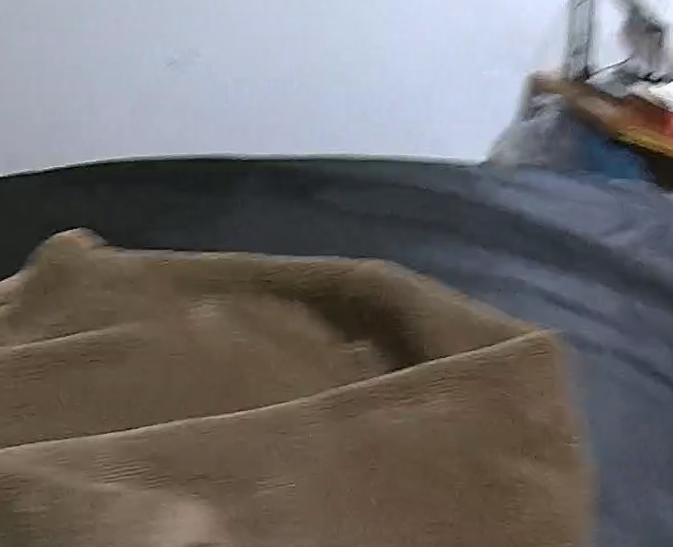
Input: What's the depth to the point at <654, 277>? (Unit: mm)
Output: 321 mm
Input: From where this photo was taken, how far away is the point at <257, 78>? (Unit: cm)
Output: 144.2 cm
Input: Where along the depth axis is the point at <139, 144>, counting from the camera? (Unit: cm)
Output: 145.8 cm
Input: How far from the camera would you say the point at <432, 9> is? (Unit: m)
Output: 1.428 m
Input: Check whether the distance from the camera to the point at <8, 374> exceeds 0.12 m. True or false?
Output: true
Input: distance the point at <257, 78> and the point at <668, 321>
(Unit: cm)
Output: 132.0 cm
